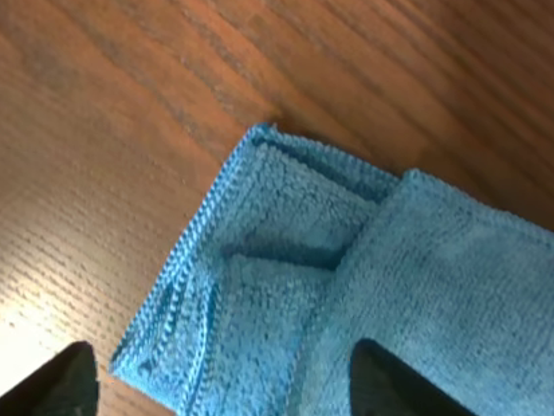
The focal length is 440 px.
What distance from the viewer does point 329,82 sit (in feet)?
0.507

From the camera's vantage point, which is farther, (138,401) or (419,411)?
(138,401)

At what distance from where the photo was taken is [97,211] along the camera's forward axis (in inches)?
5.81

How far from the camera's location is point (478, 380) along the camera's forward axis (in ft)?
0.498

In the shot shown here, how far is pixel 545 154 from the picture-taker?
0.557ft

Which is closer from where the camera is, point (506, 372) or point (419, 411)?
point (419, 411)

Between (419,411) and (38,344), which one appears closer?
(419,411)

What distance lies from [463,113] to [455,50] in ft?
0.071

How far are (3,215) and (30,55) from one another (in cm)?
5.6

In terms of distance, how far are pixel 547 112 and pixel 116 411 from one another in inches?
7.56

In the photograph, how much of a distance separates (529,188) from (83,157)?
0.160 meters

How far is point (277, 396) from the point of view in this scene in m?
0.138

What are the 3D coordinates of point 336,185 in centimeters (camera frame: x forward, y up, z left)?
(14.6, 0.7, -1.9)

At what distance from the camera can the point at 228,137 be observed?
151 millimetres

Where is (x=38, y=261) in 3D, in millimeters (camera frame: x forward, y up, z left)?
(146, -19, 86)

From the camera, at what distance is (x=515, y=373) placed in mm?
153

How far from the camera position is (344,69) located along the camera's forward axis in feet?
0.508
